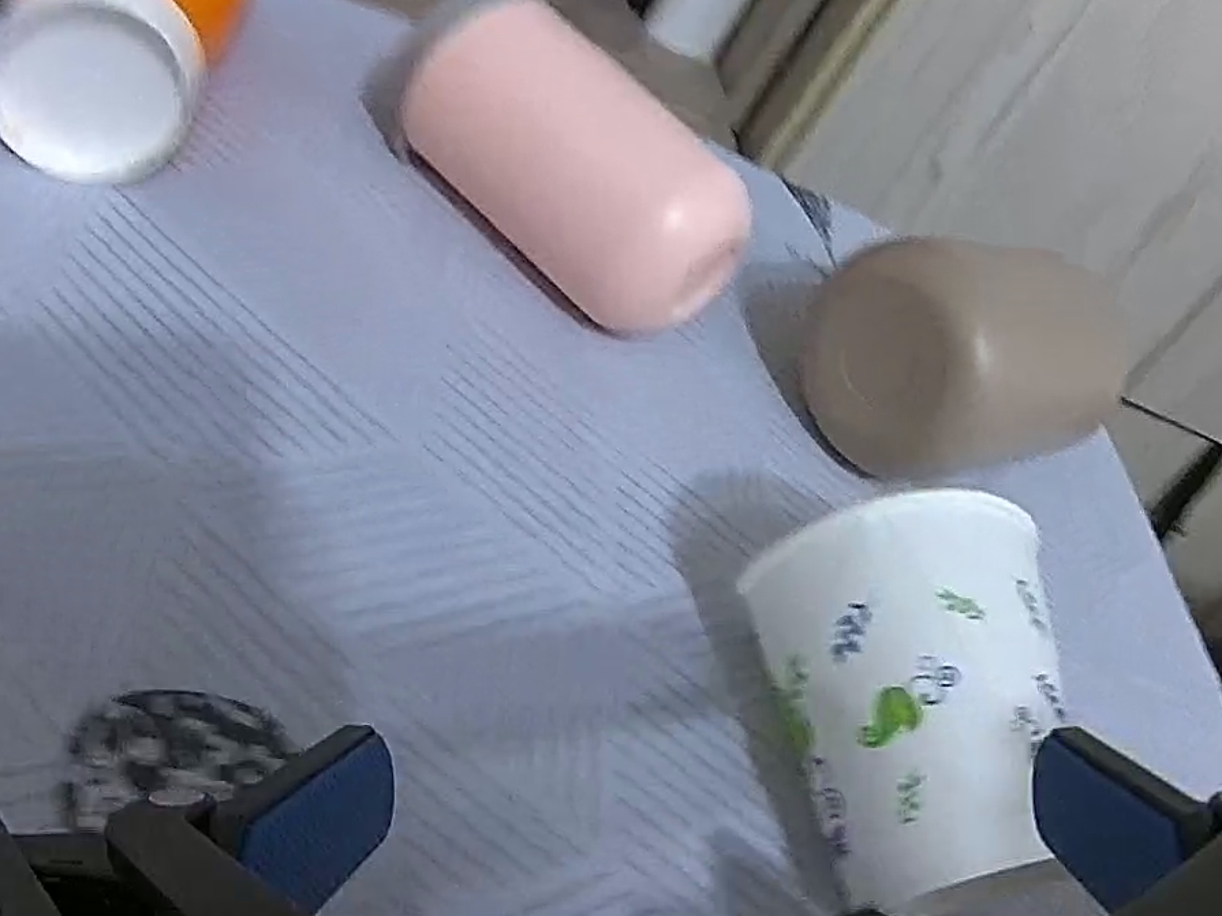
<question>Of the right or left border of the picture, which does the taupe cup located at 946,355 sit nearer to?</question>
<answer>right</answer>
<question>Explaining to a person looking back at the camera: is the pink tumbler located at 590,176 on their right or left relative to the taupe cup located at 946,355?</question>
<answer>right</answer>
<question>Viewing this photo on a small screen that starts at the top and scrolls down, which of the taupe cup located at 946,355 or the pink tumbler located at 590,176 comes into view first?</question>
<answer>the pink tumbler</answer>
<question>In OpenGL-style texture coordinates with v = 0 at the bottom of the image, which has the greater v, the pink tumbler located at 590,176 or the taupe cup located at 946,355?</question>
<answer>the pink tumbler</answer>
